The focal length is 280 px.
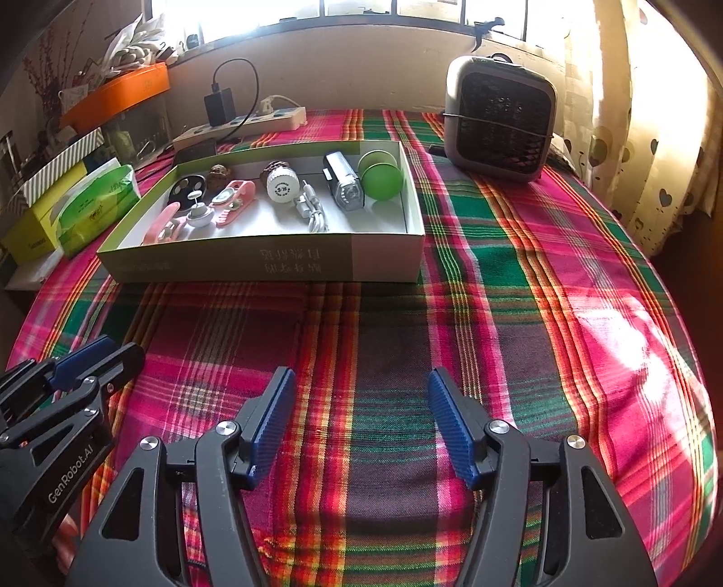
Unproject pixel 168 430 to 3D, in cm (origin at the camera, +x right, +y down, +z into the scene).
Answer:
(-9.7, 6.5, 10.5)

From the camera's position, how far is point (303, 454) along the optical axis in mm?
104

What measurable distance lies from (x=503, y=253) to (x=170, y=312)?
0.757 ft

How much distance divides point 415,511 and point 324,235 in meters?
0.133

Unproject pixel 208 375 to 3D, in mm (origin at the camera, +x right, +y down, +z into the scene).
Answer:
(-78, 38, 126)

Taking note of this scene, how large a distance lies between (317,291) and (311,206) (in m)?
0.078

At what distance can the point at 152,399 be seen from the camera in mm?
114

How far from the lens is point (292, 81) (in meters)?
0.428

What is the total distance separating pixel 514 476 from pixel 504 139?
11.25 inches

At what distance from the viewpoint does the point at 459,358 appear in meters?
0.132

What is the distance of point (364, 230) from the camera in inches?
7.53

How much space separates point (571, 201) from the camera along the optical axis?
0.245 meters

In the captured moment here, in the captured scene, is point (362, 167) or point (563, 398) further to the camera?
point (362, 167)

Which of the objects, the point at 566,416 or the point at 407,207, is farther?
the point at 407,207

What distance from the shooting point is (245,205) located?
218mm

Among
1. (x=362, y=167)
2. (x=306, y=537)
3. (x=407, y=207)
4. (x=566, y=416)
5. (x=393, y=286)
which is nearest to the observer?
(x=306, y=537)

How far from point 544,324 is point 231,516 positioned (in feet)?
0.571

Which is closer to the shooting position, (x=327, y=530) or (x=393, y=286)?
(x=327, y=530)

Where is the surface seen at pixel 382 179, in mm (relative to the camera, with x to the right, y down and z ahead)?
(18, -95, 200)

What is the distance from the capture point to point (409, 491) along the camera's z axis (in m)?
0.093

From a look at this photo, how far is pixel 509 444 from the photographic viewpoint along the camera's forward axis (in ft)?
0.212

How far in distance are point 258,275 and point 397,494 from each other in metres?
0.138

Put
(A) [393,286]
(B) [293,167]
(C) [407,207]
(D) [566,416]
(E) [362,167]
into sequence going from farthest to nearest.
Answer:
1. (B) [293,167]
2. (E) [362,167]
3. (C) [407,207]
4. (A) [393,286]
5. (D) [566,416]
